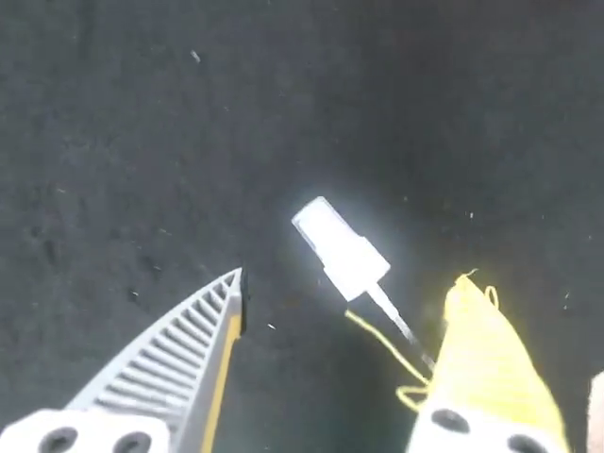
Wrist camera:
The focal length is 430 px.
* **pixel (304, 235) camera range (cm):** 20
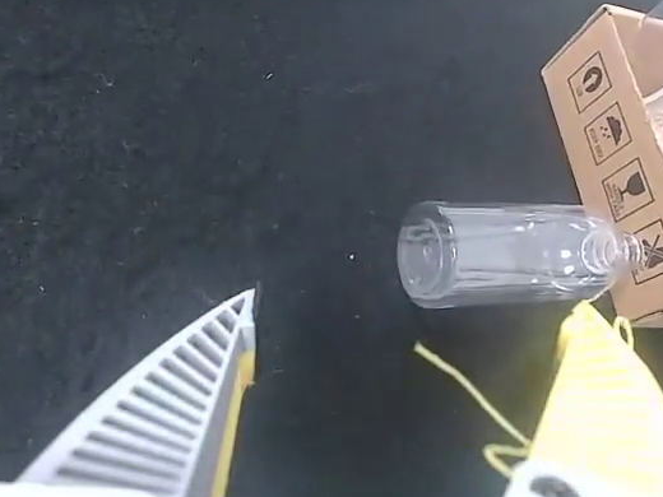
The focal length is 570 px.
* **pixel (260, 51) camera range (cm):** 28
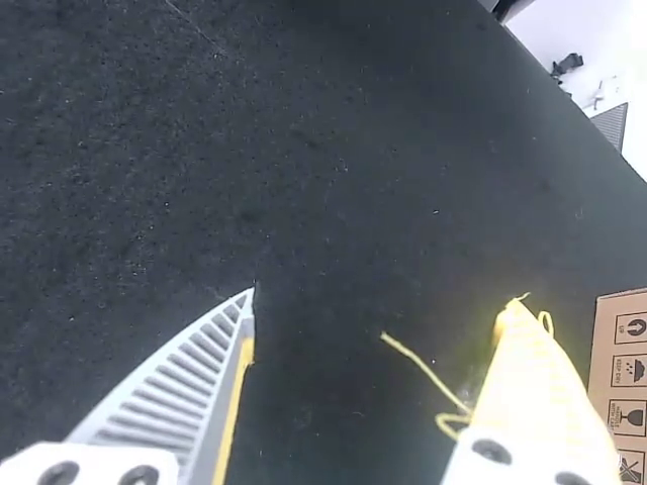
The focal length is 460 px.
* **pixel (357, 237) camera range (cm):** 25
